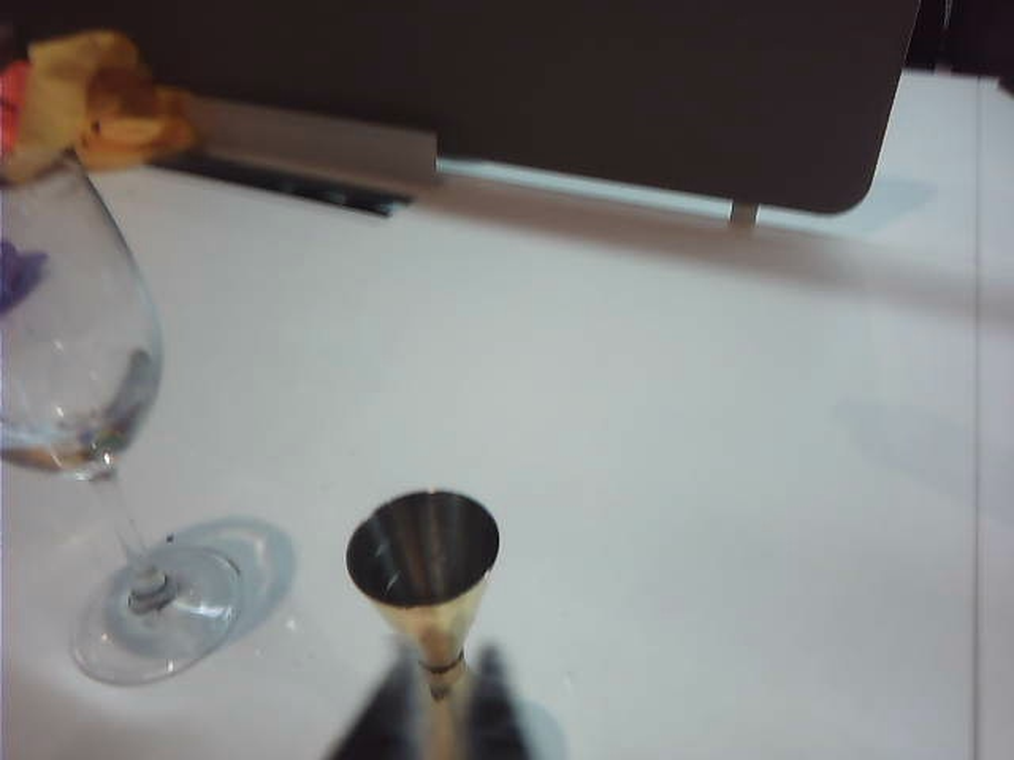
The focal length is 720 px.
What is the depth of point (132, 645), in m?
0.32
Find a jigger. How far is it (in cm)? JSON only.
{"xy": [420, 558], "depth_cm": 21.6}
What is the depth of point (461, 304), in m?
0.57
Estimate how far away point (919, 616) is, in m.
0.33
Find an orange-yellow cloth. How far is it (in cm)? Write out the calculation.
Position in the image: (92, 98)
Opposite edges: (22, 108), (182, 90)
Size in the image = √((182 - 22)² + (108 - 90)²) = 161 px
Physical size ≈ 18.0 cm
Depth = focal length · physical size / size in the image = 720 · 18.0 / 161 = 80.5 cm
